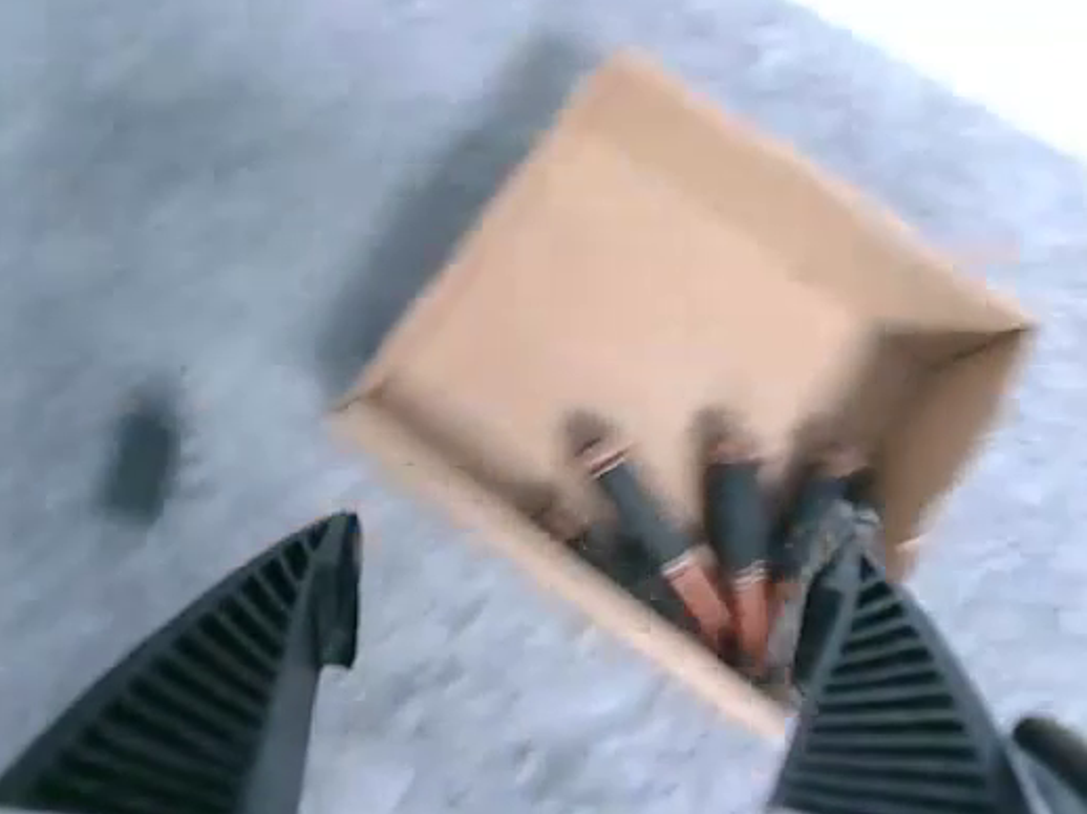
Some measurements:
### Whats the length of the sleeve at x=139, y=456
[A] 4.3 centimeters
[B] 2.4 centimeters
[A] 4.3 centimeters

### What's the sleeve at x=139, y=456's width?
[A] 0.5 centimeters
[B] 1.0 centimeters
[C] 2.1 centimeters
[C] 2.1 centimeters

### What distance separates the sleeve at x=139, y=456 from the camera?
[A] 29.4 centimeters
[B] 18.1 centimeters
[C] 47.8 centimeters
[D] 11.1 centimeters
[A] 29.4 centimeters

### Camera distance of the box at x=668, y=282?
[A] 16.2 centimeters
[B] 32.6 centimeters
[B] 32.6 centimeters

